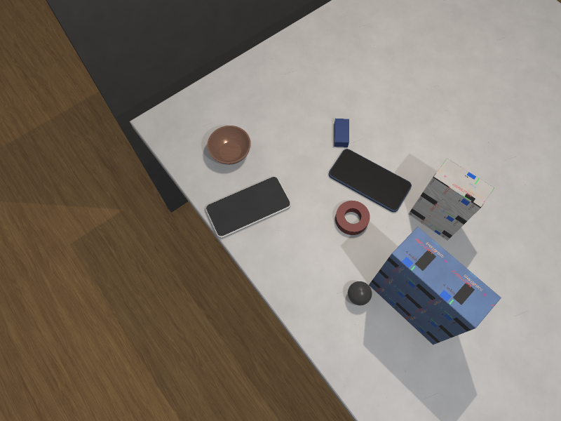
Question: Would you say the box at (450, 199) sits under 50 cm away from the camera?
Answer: nope

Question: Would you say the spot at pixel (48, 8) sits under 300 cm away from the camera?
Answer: yep

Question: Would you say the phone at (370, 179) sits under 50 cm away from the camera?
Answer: nope

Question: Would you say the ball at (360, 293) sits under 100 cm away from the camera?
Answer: yep

